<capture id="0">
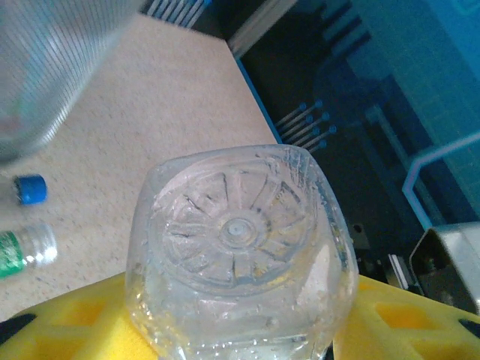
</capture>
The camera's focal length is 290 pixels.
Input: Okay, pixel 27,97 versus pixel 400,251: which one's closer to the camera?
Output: pixel 27,97
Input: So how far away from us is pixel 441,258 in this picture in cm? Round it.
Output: around 13 centimetres
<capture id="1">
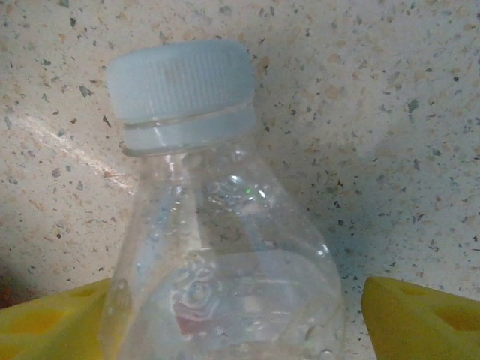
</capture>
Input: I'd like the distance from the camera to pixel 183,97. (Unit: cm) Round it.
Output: around 7 centimetres
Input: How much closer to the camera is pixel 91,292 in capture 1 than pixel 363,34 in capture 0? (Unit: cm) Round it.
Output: 56 centimetres
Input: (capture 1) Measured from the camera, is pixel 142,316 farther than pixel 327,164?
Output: no
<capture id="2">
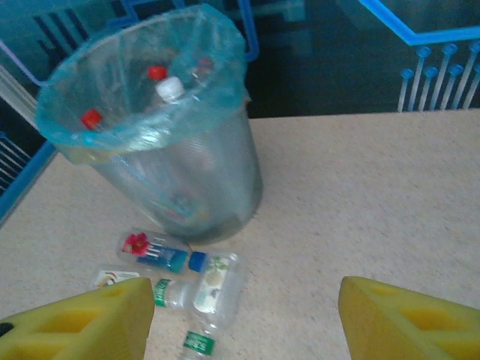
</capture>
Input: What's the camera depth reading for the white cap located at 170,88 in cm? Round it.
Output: around 37 centimetres
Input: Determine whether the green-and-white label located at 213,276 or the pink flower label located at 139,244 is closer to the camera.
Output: the green-and-white label
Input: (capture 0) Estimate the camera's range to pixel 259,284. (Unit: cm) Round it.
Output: around 7 centimetres
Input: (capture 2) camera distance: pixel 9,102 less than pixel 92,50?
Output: no
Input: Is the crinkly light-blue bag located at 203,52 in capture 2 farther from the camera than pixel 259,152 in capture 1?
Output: yes
